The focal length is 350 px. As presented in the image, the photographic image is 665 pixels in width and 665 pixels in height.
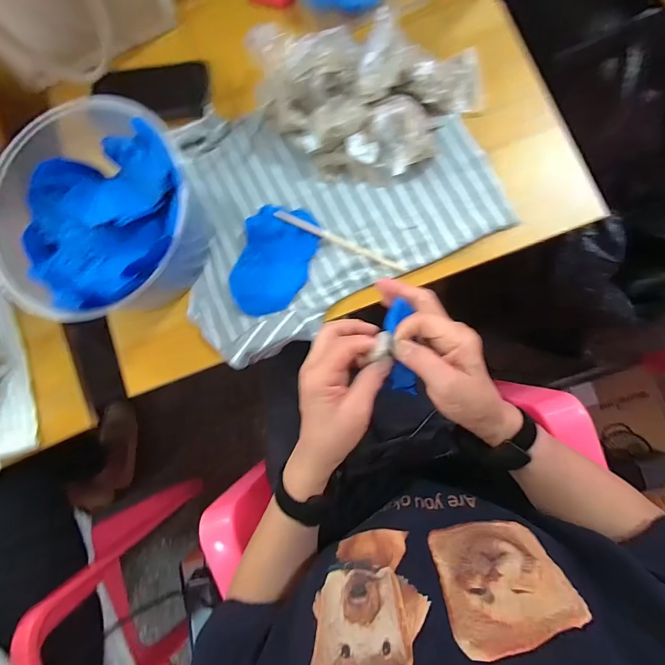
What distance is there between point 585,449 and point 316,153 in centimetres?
46.3

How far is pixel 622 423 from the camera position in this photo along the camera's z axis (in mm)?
718

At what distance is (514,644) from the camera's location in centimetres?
21.6

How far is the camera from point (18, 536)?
21.80 inches

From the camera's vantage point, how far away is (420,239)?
1.328 ft

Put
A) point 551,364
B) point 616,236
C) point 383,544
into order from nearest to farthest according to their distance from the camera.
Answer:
point 383,544 → point 616,236 → point 551,364

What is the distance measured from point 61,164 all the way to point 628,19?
1.23 m

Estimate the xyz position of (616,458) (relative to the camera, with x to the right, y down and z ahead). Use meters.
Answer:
(0.555, 0.247, 0.678)

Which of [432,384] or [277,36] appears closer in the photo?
[432,384]

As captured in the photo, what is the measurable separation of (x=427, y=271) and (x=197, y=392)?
0.79 meters

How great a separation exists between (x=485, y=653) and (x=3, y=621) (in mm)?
705

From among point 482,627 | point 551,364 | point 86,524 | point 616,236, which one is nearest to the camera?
point 482,627

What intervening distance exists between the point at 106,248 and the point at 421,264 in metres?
0.36

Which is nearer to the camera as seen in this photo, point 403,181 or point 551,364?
point 403,181

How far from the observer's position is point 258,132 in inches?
17.41

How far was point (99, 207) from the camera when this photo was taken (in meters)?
0.41

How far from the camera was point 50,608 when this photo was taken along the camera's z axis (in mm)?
515

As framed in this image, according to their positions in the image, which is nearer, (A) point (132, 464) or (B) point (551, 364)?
(B) point (551, 364)

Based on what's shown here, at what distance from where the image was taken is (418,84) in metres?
0.39

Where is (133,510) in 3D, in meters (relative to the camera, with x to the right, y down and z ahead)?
(-0.469, 0.420, 0.819)

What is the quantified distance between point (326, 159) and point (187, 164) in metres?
0.18

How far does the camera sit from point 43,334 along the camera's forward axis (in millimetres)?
510

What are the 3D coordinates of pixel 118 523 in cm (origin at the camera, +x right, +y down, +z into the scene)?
(-46.8, 41.7, 75.9)
